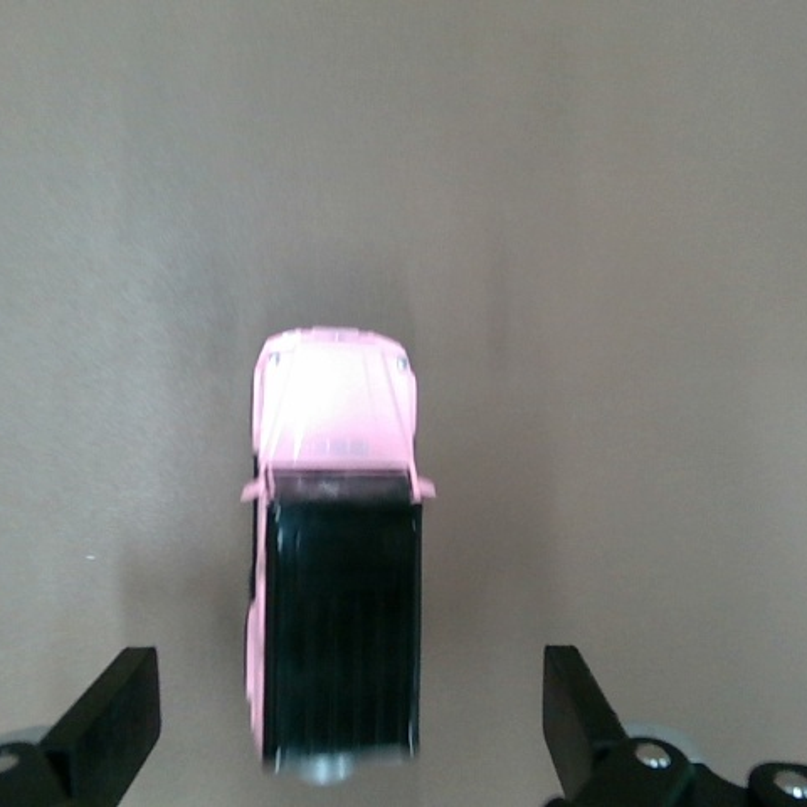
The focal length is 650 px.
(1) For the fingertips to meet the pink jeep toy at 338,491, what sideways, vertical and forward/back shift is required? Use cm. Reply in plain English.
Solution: The pink jeep toy at 338,491 is 0.3 cm left, 4.3 cm up and 0.1 cm back.
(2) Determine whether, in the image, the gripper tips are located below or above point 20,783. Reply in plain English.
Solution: In the image, the gripper tips are above point 20,783.
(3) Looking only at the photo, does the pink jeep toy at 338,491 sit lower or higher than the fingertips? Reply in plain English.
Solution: The pink jeep toy at 338,491 is higher in the photo.
